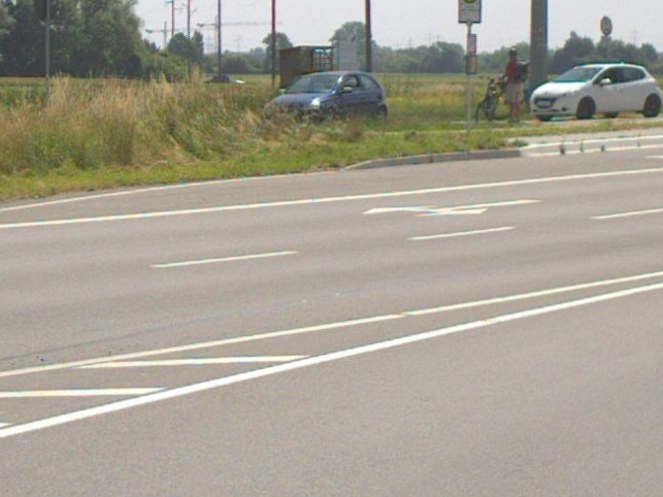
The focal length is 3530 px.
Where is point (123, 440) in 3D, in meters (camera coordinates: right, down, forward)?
(-0.90, 0.83, 15.29)

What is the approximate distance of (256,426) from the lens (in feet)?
53.0

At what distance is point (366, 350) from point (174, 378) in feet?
7.88

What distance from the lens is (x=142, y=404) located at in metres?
16.8

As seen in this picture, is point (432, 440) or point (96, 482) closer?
point (96, 482)

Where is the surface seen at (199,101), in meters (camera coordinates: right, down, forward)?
(-2.01, -2.22, 53.74)

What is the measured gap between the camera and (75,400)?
1712cm

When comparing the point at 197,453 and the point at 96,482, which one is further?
the point at 197,453

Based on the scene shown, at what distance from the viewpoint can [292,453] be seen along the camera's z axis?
49.4 feet

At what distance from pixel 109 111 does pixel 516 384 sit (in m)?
32.6

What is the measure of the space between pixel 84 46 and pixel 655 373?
1635 inches

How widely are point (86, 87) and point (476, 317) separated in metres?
34.9

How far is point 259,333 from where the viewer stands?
70.5 ft

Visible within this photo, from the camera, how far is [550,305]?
82.4 ft

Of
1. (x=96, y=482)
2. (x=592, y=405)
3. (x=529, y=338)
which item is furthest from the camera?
(x=529, y=338)

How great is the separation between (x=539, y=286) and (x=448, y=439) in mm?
11475

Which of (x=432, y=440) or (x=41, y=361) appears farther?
(x=41, y=361)

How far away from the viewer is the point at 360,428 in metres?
16.1

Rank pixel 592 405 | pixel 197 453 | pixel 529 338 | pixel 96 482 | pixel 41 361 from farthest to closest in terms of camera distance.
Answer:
pixel 529 338, pixel 41 361, pixel 592 405, pixel 197 453, pixel 96 482

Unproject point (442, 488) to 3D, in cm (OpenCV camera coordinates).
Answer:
(44, 94, 1398)

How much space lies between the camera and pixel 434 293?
1034 inches

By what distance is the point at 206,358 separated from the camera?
19867 mm

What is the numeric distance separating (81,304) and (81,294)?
40.1 inches
